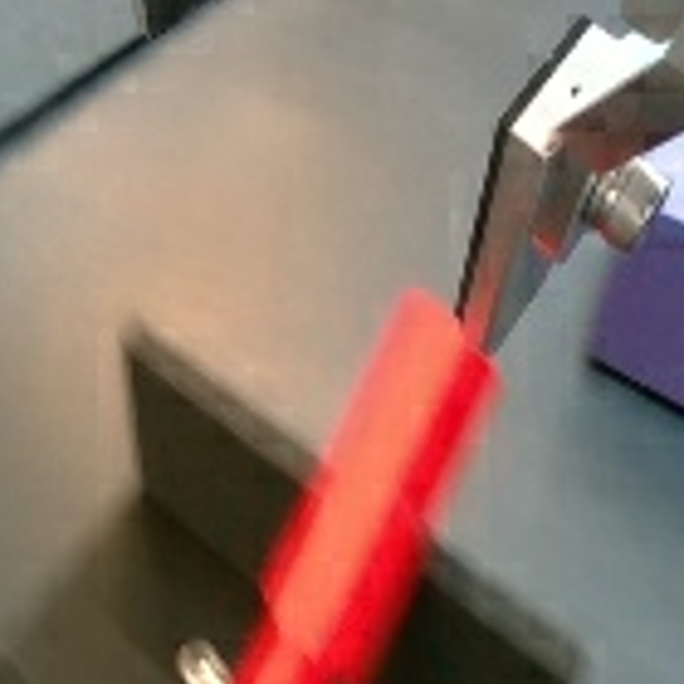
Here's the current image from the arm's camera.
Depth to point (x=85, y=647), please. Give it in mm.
Estimated at 189mm.
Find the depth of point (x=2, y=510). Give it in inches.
Estimated at 8.5in.
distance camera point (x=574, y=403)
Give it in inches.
About 10.3in.
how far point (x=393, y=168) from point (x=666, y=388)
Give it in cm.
Roughly 13.0cm.
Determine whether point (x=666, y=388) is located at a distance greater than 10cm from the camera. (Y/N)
Y
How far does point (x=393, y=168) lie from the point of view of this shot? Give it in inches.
Estimated at 13.0in.
